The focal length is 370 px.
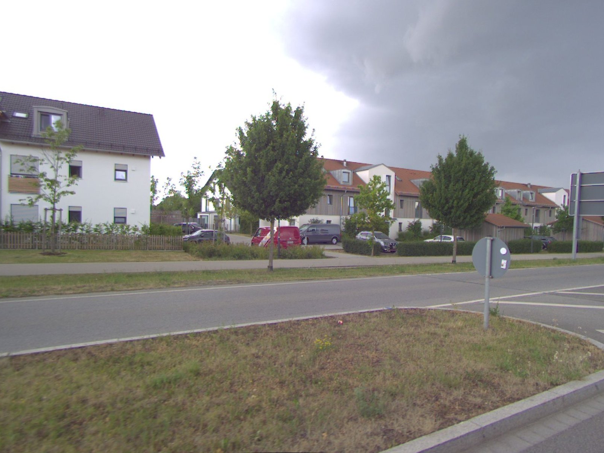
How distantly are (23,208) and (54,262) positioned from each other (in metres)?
11.0

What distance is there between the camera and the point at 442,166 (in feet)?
70.2

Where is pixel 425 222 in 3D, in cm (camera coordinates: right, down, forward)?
(1701, -53, 5199)

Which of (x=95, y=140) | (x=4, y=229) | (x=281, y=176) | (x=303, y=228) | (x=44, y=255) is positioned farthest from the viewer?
(x=303, y=228)

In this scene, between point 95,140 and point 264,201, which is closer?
point 264,201

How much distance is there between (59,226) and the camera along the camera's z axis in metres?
20.3

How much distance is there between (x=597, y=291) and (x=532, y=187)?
72566 millimetres

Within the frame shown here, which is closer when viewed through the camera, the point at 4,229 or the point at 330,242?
the point at 4,229

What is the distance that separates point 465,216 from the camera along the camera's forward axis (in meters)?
20.7

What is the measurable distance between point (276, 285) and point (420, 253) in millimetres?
19929

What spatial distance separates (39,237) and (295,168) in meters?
15.4

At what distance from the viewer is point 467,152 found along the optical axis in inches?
848

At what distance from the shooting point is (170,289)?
26.7 feet

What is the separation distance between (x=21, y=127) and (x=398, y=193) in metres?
40.1

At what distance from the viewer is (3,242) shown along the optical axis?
18983 millimetres

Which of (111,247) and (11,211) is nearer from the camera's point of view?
(111,247)

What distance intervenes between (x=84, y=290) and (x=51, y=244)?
1298cm

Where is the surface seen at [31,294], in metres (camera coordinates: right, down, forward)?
(-5.48, 1.32, 7.34)

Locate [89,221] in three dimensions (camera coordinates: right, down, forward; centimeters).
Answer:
(-1417, -34, 2432)

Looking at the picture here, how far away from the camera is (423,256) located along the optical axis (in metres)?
24.5

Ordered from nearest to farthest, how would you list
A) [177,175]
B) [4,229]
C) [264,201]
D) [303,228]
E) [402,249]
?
[264,201] < [4,229] < [402,249] < [177,175] < [303,228]

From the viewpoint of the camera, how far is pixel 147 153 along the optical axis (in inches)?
1028

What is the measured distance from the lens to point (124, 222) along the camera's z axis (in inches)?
1001
